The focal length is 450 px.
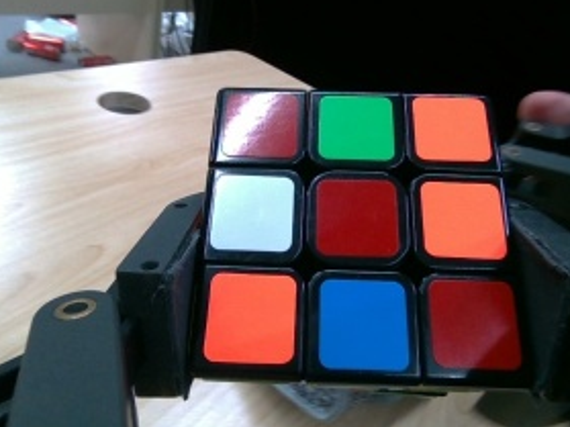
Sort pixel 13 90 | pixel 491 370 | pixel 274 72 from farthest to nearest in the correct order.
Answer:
pixel 274 72, pixel 13 90, pixel 491 370

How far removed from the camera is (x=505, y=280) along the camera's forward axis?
0.08m

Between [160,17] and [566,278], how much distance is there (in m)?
2.01

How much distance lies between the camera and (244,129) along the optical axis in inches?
3.82

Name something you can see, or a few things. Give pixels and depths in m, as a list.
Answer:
- puzzle cube (358, 231): 0.086 m

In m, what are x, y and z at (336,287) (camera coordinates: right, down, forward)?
(0.010, 0.014, 0.083)

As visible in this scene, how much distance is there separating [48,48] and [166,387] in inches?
89.69

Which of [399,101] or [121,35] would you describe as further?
[121,35]

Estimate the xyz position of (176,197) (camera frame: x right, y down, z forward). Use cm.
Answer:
(-8.2, -1.2, 34.0)

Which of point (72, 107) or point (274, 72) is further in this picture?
point (274, 72)

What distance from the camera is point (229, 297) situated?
83 mm

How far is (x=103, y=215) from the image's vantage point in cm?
30.6

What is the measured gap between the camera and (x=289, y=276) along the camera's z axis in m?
0.08

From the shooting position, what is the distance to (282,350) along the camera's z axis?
0.262ft

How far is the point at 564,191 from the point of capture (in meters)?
0.15

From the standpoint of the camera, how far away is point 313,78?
1346 millimetres

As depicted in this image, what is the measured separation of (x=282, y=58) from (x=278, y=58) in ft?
0.06
